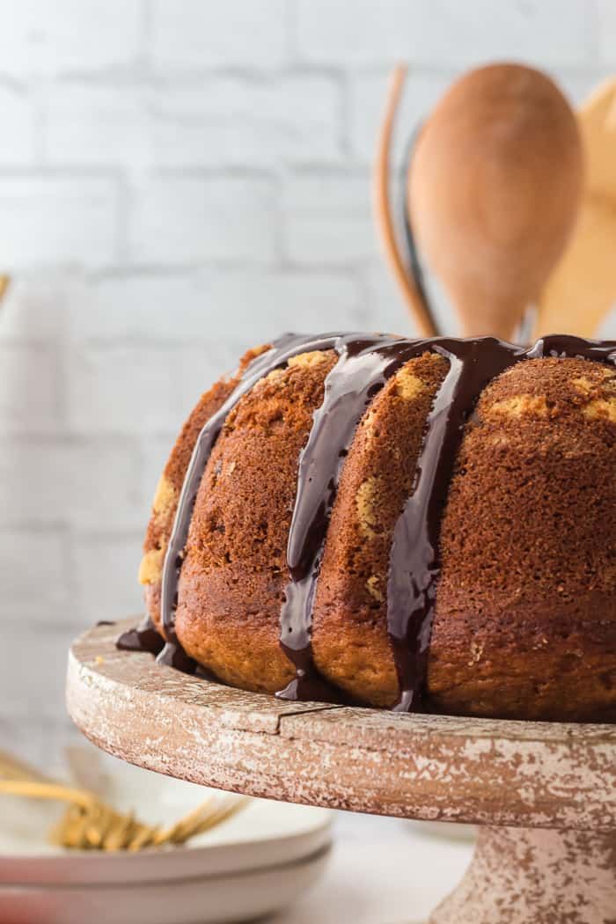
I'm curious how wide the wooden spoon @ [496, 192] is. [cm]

roughly 6.6 cm

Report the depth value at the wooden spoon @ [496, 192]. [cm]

roughly 64.5 cm

